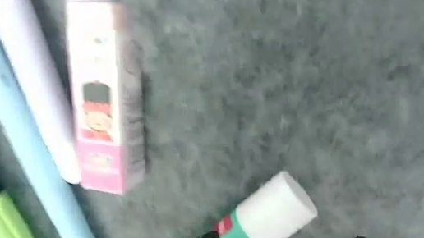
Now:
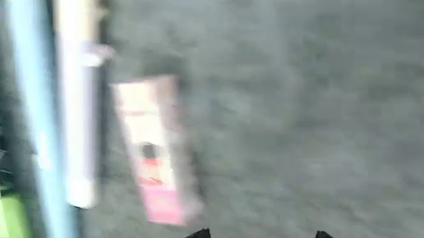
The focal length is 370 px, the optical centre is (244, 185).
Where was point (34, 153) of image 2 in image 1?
[4, 136]
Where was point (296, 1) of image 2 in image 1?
out of view
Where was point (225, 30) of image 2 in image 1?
out of view
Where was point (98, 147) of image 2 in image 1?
[63, 99]
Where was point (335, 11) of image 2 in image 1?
out of view
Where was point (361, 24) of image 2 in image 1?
out of view
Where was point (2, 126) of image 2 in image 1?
out of view
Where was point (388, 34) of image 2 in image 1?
out of view
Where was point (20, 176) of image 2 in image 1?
[2, 171]
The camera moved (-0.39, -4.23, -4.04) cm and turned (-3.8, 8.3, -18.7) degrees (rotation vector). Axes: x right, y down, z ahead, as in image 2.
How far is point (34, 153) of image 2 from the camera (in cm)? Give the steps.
Match in image 1: (4, 136)
Lens distortion: small
Without the rotation = (4, 136) rotated by (3.8, -8.3, 18.7) degrees = (-48, 10)
Disparity in y = 10 - 153 = -143 px
Pixels from centre = 10 - 185 = -175 px
Depth = (focal length · move down - pixels from centre · move ahead) / disparity = (370 · (-4.23) - (-175) · (-4.04)) / (-143) = (-1565.1 - 707) / (-143) = -2272.1 / (-143) = 15.9 cm
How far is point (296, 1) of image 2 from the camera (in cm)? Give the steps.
Match in image 1: out of view, so can't triangulate
Estimated depth ≈ 12.8 cm
